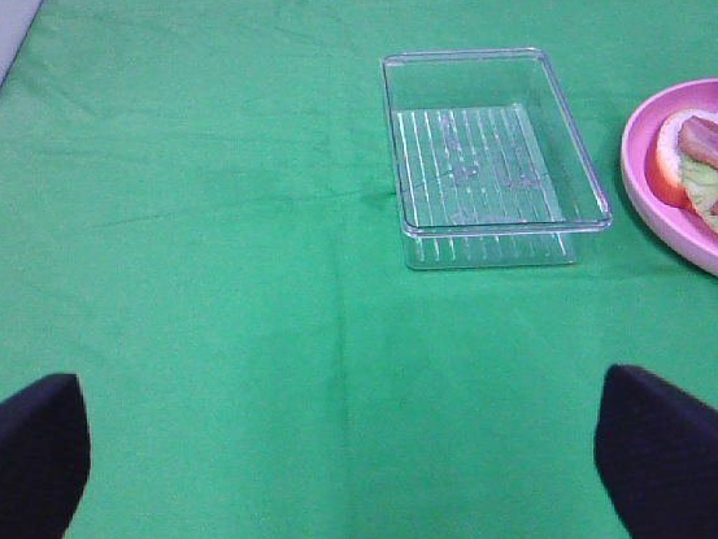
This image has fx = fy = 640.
Find the difference in distance from the camera, the spot at 457,161 versus the spot at 360,496. Use metres.
Answer:
0.157 meters
From the camera's point of view, which is nearer: the spot at 13,216 or the spot at 169,390?
Answer:
the spot at 169,390
What is the distance between the camera and the spot at 566,339? Use metres.
Answer:
0.415 meters
Calculate the distance from the spot at 13,216 to the spot at 172,326. Use metres.
Answer:
0.165 meters
Let me know the depth of the spot at 172,326. Use metres.
Answer:
0.418 meters
From the camera, how far is the spot at 542,275? Use metres.
Answer:
0.444 meters
Estimate, in the real 3D scene, the distance from the spot at 169,390 to the spot at 542,275. Use metres.
Answer:
0.256 meters
